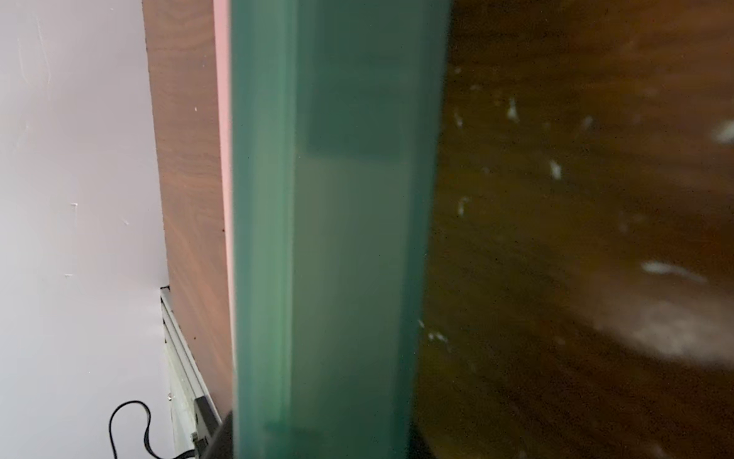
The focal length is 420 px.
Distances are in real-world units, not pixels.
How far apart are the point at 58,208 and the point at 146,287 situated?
0.486ft

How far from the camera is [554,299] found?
0.284 feet

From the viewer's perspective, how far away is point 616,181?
7.4cm

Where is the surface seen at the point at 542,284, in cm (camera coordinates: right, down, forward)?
(3.2, 0.9, 8.8)

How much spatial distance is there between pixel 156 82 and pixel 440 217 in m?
0.391

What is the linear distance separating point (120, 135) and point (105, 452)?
0.432m

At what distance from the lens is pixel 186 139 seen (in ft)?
1.028

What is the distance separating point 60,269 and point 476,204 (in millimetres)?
539

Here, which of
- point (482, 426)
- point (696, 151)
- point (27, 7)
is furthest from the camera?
point (27, 7)

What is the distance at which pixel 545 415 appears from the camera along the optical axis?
0.305 feet

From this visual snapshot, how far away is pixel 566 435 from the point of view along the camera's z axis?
0.091 metres

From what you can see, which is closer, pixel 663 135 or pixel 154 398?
pixel 663 135

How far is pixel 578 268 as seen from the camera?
82 millimetres

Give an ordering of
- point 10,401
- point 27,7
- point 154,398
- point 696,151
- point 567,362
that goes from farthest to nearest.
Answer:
point 154,398
point 10,401
point 27,7
point 567,362
point 696,151

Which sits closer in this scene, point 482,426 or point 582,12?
point 582,12

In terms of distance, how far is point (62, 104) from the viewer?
407mm

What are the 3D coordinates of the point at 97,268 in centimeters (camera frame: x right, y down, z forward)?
(-33.9, 4.6, 48.7)

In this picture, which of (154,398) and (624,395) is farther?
(154,398)

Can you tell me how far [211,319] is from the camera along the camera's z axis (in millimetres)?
320

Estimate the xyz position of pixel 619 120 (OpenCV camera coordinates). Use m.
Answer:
(0.038, -0.016, 0.072)

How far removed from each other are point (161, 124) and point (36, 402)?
1.283ft

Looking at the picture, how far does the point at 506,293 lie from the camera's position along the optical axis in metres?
0.095

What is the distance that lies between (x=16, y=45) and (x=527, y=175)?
0.508m
